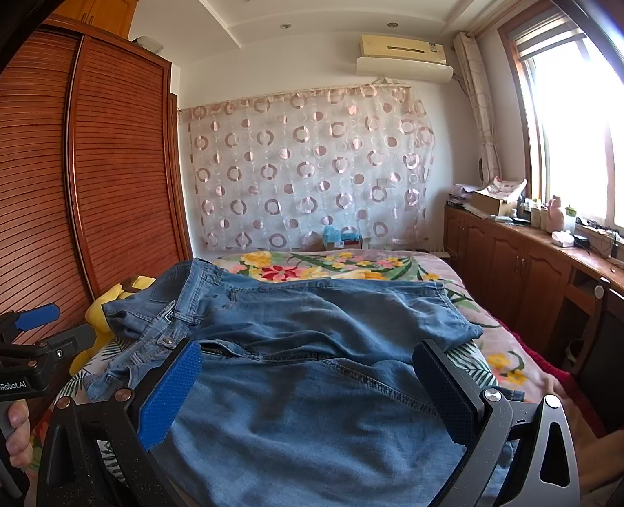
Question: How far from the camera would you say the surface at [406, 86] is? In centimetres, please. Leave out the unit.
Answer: 173.1

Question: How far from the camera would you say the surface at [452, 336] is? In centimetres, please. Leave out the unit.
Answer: 26.7

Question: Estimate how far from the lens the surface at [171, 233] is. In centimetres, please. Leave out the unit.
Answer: 125.8

